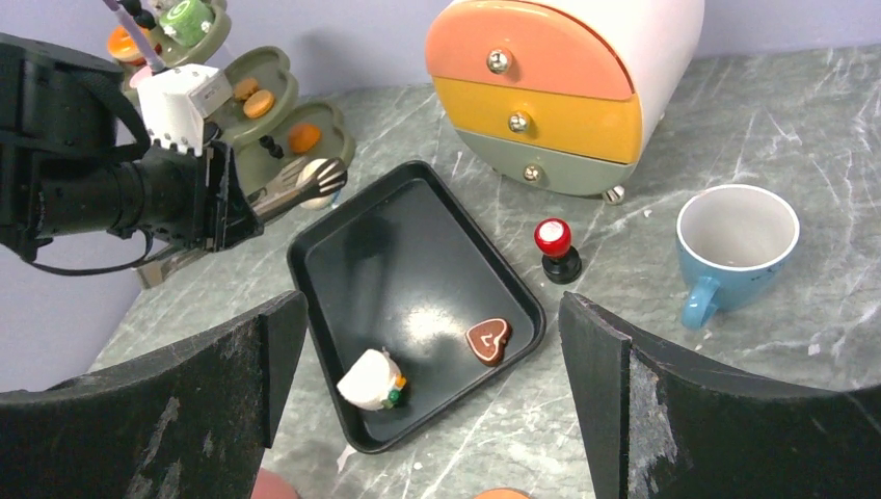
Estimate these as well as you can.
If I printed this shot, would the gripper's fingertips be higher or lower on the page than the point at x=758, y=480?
higher
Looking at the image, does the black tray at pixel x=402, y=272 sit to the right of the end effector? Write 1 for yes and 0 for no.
0
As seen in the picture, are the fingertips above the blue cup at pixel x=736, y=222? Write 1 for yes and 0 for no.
0
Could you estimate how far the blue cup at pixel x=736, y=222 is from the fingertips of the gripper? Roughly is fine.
0.35 meters
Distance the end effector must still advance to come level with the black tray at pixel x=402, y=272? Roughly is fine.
0.26 meters
